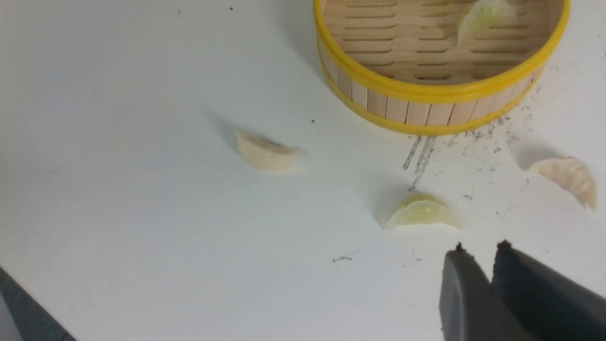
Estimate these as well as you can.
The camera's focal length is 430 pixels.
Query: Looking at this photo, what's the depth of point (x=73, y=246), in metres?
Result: ~0.41 metres.
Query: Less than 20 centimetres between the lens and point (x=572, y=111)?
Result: Nope.
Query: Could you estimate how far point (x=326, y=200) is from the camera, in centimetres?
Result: ~39 centimetres.
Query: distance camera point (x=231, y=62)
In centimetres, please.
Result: ~48 centimetres.
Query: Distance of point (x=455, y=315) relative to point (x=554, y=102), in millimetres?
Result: ~388 millimetres.
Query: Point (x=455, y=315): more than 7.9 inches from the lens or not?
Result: Nope.
